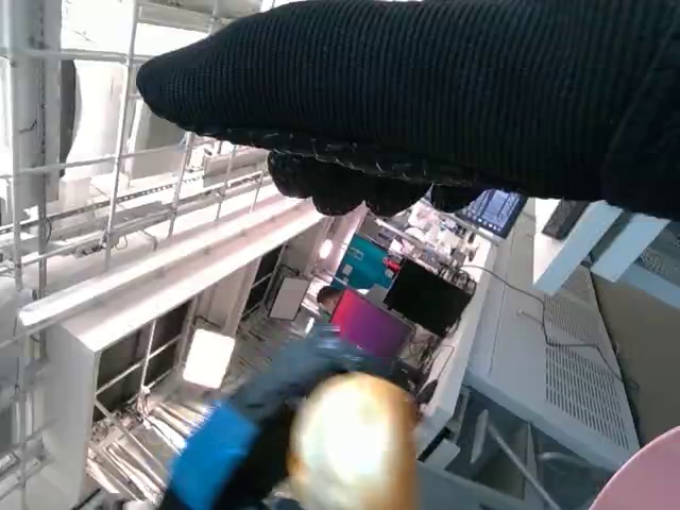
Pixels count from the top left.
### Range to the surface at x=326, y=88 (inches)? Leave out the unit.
2.7

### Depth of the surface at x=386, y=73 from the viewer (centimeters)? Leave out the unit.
6.4

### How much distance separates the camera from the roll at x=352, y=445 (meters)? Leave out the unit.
0.150

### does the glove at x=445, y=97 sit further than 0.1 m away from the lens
no

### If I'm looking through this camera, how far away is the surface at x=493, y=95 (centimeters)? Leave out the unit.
5.9

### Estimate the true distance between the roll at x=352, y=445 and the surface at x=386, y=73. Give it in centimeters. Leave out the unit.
12.8

